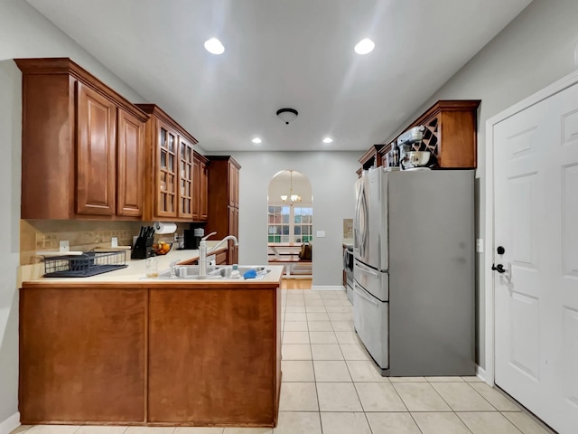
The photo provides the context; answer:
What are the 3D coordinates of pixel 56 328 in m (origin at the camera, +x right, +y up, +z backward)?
(-1.47, -0.70, -1.70)

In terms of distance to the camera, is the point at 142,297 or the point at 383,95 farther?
the point at 383,95

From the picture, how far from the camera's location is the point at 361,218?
2713mm

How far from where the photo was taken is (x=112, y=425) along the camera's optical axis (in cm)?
171

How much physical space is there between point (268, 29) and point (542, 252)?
7.73 feet

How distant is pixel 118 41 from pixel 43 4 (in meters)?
0.43

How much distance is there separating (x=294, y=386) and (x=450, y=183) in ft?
6.90

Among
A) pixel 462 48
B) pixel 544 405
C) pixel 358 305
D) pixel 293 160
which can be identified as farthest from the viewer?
pixel 293 160

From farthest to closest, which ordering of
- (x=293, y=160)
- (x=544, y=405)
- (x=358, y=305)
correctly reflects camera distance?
(x=293, y=160) → (x=358, y=305) → (x=544, y=405)

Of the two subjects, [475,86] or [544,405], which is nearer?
[544,405]

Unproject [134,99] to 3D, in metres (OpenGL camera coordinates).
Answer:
(-1.66, 1.27, -2.90)

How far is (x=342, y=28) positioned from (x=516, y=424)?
9.41 ft

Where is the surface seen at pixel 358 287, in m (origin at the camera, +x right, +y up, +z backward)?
(0.74, -0.75, -2.86)

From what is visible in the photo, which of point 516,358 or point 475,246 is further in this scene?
point 475,246

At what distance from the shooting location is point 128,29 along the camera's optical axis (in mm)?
1944

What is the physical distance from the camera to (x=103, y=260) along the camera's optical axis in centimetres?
233

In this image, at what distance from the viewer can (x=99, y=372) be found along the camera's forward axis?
5.60ft

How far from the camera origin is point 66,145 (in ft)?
5.56

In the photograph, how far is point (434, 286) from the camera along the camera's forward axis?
2.28m

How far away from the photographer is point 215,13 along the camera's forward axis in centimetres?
179

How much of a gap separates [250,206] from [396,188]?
11.3 feet

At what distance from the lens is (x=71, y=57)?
204 centimetres

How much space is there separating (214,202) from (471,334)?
3.83 m
